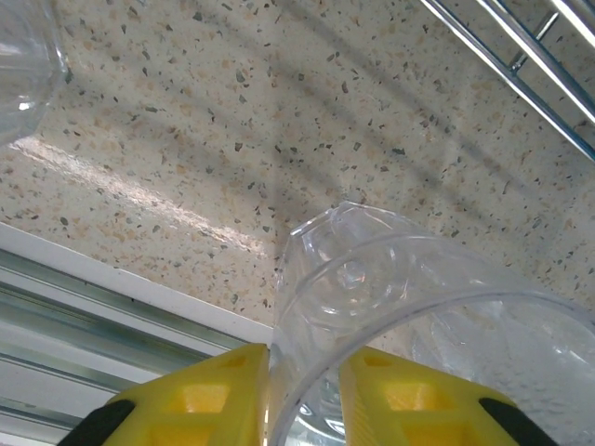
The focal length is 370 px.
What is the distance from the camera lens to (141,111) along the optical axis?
0.425 feet

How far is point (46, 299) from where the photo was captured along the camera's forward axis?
5.83 inches

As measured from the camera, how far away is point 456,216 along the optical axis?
6.34 inches

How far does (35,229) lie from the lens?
0.455 feet

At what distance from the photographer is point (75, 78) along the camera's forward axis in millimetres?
123

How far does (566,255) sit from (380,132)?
117 millimetres

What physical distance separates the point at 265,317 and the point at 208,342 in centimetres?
2.8

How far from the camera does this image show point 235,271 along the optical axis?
15.6 cm

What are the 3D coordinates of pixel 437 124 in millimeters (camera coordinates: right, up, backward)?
(56, 41, -146)

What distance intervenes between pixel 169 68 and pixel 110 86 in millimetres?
22

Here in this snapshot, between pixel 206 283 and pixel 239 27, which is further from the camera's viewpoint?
pixel 206 283

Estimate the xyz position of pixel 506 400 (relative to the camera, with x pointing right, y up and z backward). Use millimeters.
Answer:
(36, -30, -63)

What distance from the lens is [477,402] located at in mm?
61

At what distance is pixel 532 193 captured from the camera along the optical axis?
163 millimetres

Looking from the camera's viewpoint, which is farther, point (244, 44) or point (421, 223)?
point (421, 223)

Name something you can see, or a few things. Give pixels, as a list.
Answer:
- clear cup [372,269]

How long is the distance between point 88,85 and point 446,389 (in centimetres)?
14.0
